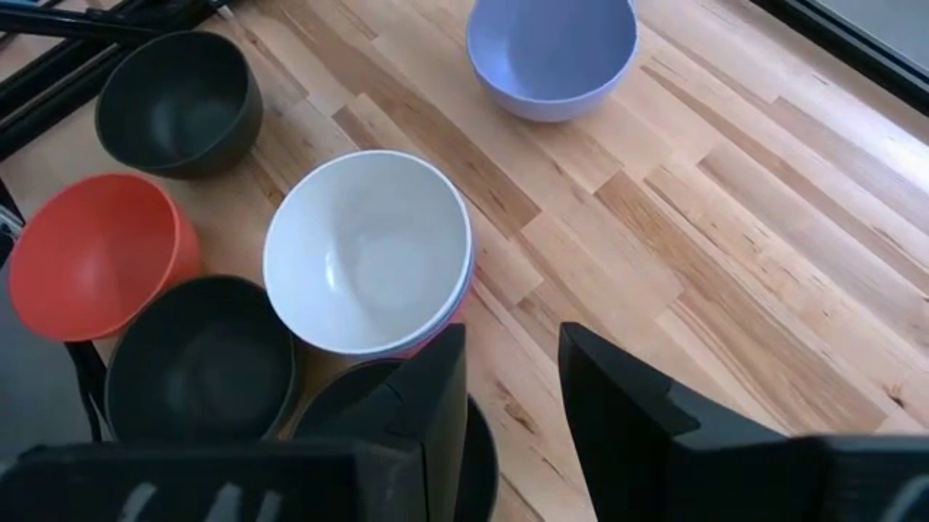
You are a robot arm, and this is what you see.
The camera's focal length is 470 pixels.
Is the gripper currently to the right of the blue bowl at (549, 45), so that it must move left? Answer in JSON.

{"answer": false}

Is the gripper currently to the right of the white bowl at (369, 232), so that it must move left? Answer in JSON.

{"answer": true}

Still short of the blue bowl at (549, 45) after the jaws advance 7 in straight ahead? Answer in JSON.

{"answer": true}

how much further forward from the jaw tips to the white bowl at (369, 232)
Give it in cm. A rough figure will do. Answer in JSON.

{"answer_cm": 30}

